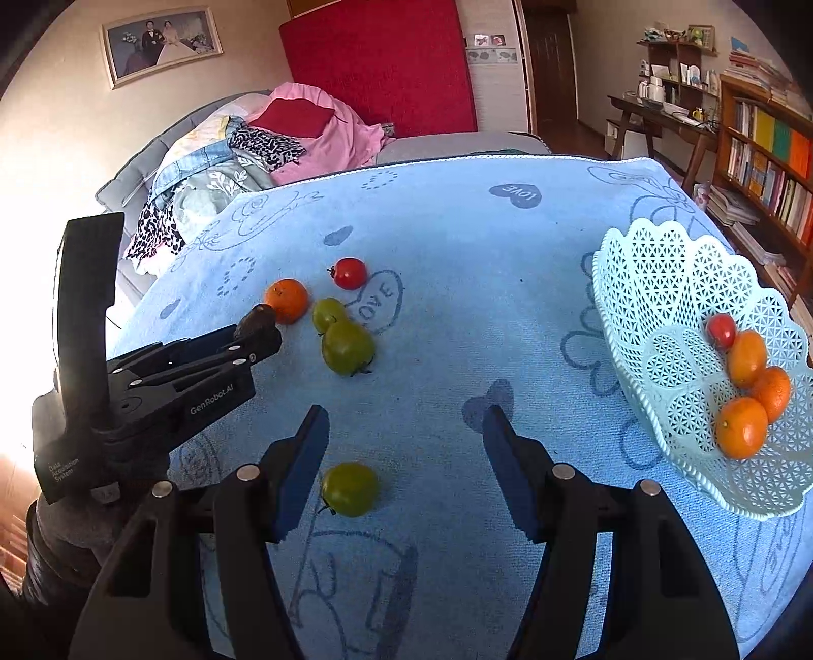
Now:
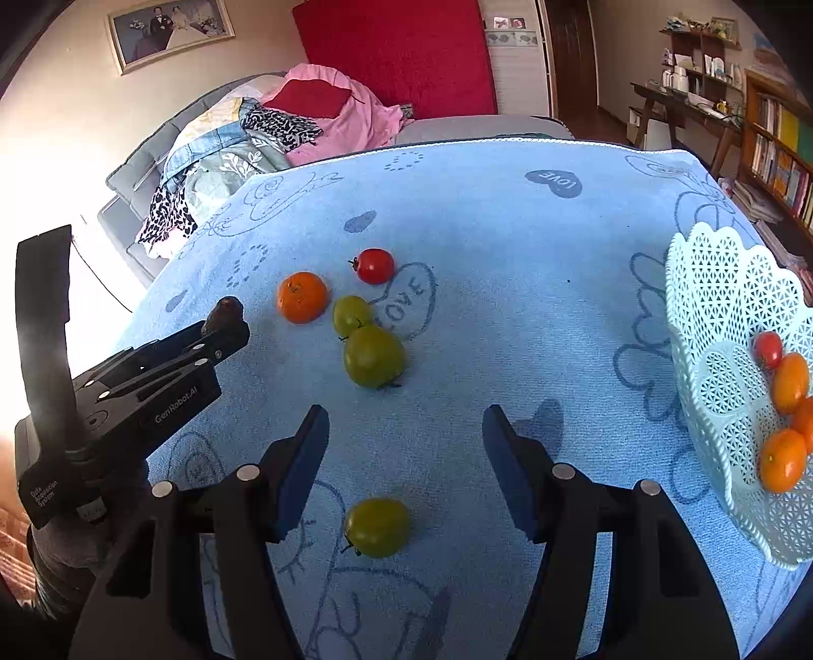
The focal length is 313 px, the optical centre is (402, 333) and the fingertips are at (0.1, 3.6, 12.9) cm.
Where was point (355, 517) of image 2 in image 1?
[330, 480]
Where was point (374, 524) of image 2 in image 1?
[347, 487]
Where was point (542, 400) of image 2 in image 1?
[494, 380]
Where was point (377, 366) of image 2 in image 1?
[350, 356]
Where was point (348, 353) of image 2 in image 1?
[325, 346]
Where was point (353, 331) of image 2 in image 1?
[330, 327]
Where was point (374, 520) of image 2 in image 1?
[347, 484]
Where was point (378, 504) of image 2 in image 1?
[350, 468]
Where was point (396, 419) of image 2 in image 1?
[367, 400]
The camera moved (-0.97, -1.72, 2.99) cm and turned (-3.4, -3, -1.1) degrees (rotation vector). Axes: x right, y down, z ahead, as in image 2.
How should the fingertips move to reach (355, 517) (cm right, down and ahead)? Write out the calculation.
In image 1: (330, 480)
Lens distortion: too large to triangulate
Estimated depth: about 12.0 cm
Right of the camera: about -2.1 cm
Down from the camera: about 8.2 cm
Offset = (right, down, depth) - fingertips = (-2.1, 8.2, 12.0) - (0.1, 3.6, 12.9) = (-2.2, 4.6, -0.9) cm
Is that point where the fingertips would close? no
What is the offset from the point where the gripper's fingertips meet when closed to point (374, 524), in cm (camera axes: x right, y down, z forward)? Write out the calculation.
In image 1: (347, 487)
Lens distortion: too large to triangulate
Estimated depth: about 11.6 cm
Right of the camera: about -1.2 cm
Down from the camera: about 8.2 cm
Offset = (right, down, depth) - fingertips = (-1.2, 8.2, 11.6) - (0.1, 3.6, 12.9) = (-1.3, 4.6, -1.3) cm
Is that point where the fingertips would close? no
